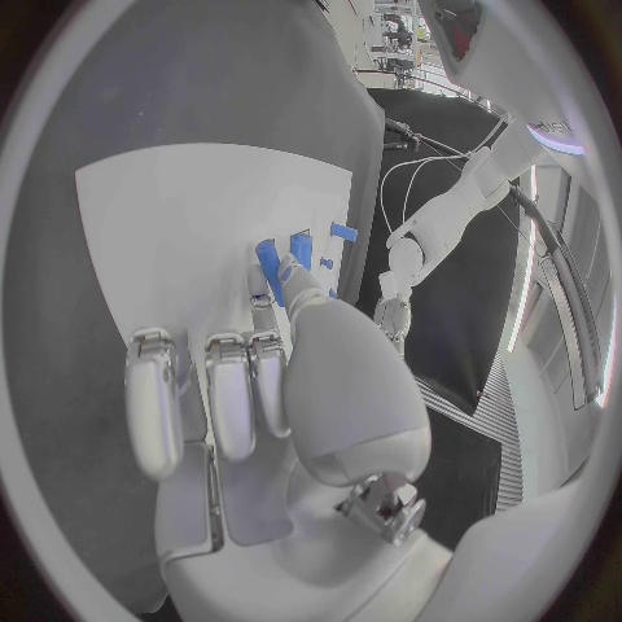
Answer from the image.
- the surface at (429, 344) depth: 89cm
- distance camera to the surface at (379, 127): 43cm
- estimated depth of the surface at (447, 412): 84cm
